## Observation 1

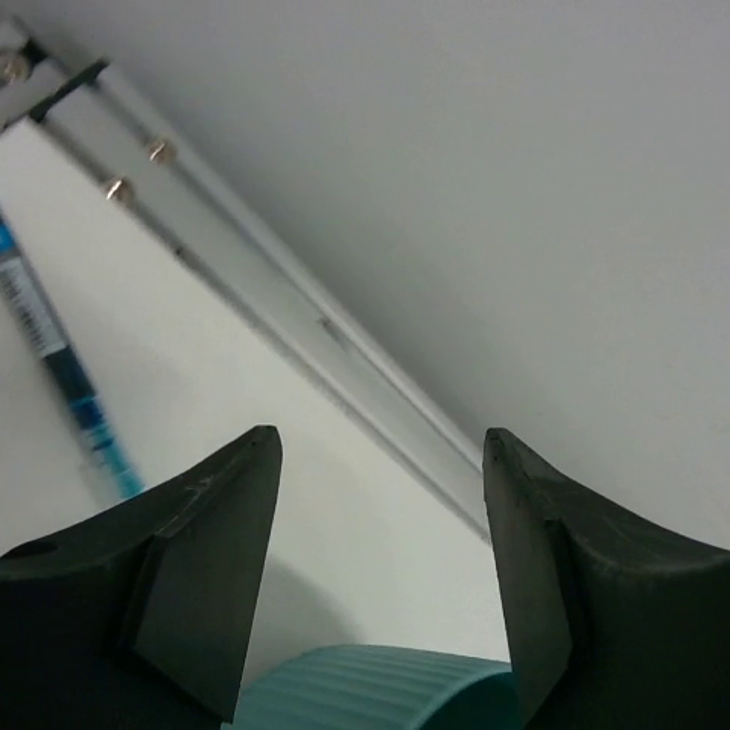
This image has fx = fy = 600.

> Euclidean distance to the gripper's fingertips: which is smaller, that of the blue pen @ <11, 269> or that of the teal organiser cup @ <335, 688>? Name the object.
The teal organiser cup.
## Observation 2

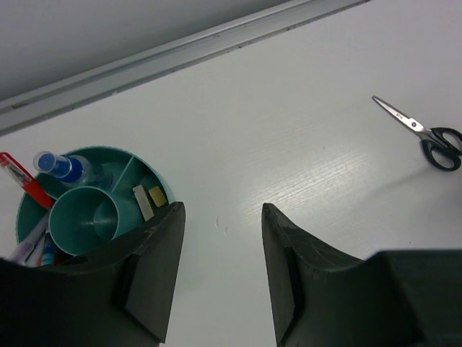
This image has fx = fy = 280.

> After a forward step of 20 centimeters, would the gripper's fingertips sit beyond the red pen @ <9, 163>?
Yes.
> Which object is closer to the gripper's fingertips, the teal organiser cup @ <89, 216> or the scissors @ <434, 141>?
The teal organiser cup.
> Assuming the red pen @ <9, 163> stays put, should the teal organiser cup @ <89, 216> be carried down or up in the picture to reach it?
Up.
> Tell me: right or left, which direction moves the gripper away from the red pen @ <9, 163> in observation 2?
Right.
